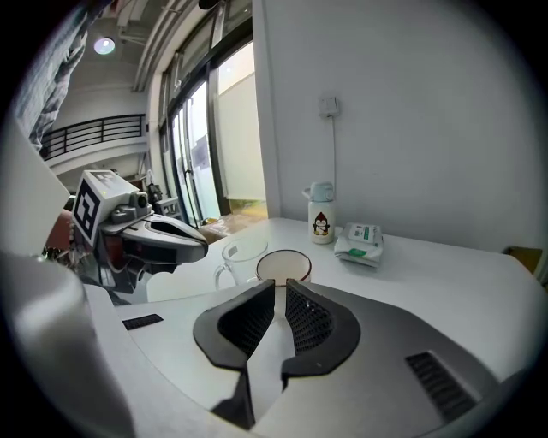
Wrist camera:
For the log: distance between the point at (x=248, y=230) and the point at (x=208, y=148)? No need to be exact. Use a full sentence. Answer: Taking depth into account, the point at (x=248, y=230) and the point at (x=208, y=148) are 144cm apart.
What's the distance from my viewpoint to the point at (x=295, y=197)? No need to be exact. Use a full sentence. Answer: The distance between the lens and the point at (x=295, y=197) is 65cm.
Camera distance of the point at (x=248, y=230)? No need to be exact. Use a full sentence. Answer: Seen from the camera, the point at (x=248, y=230) lies at a depth of 57cm.
Looking at this photo, what's the depth of the point at (x=392, y=150)? No need to be exact. Use a full sentence. Answer: The estimated depth of the point at (x=392, y=150) from the camera is 36cm.
